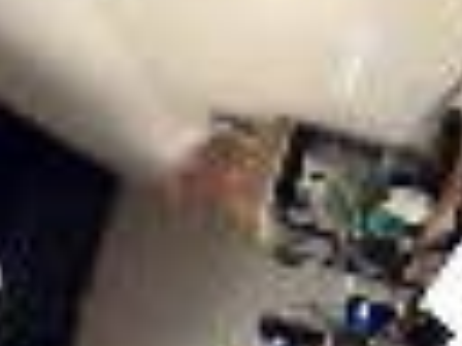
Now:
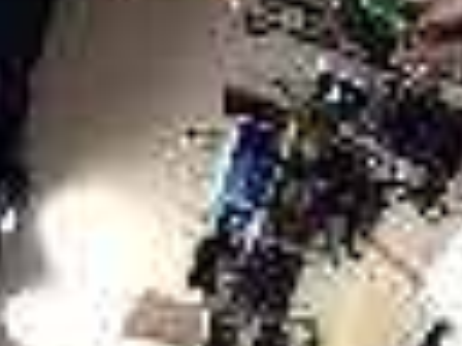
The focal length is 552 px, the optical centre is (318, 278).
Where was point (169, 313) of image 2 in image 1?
out of view
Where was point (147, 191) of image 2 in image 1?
out of view
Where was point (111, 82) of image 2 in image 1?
[156, 313]
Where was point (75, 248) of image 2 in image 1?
out of view
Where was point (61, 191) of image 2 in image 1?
out of view
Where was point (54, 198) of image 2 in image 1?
out of view
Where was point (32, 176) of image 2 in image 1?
out of view
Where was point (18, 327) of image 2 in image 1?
out of view
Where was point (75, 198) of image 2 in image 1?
out of view
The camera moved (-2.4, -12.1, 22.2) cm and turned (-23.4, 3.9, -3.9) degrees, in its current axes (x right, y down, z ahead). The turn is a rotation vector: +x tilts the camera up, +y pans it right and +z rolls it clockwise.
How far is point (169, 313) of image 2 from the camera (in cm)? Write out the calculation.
Match in image 1: out of view, so can't triangulate
Depth by eye ≈ 575.6 cm
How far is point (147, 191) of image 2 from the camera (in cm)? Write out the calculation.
Match in image 1: out of view, so can't triangulate
Depth by eye ≈ 574.6 cm
